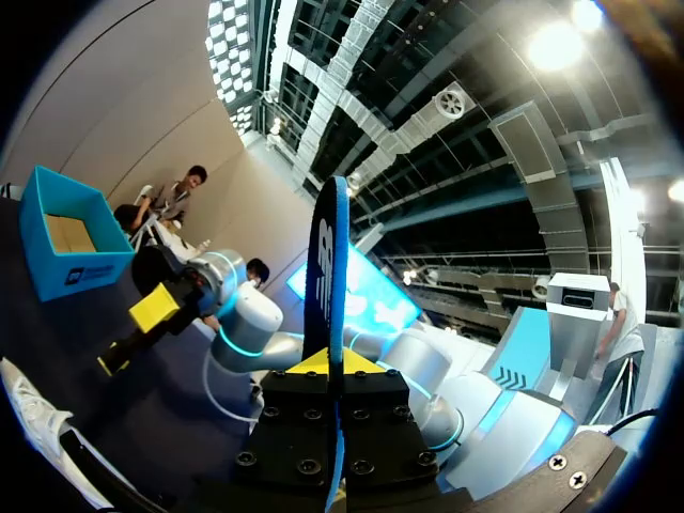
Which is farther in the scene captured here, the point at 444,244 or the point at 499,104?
the point at 444,244

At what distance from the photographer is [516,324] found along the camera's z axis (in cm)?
168.1

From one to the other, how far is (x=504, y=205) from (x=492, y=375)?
3912mm

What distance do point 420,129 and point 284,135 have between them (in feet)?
17.14

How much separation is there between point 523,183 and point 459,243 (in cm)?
280.0

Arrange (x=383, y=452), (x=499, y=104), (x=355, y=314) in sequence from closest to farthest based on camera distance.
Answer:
1. (x=383, y=452)
2. (x=355, y=314)
3. (x=499, y=104)

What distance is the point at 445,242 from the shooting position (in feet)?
20.20

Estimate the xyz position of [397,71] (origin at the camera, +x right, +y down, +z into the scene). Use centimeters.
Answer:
(112.9, -378.2, 318.5)

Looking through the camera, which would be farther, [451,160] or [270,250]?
[451,160]

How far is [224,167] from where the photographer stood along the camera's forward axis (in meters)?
2.17

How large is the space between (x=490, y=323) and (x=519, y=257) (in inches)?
101.11

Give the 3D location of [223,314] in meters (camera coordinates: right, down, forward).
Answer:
(-0.215, 0.098, 0.372)

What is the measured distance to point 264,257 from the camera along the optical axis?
2.12m

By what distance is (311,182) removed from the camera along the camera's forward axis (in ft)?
25.33

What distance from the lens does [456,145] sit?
3.88 metres

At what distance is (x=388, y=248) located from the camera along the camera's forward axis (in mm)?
8213

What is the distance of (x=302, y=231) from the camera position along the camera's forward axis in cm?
226.6
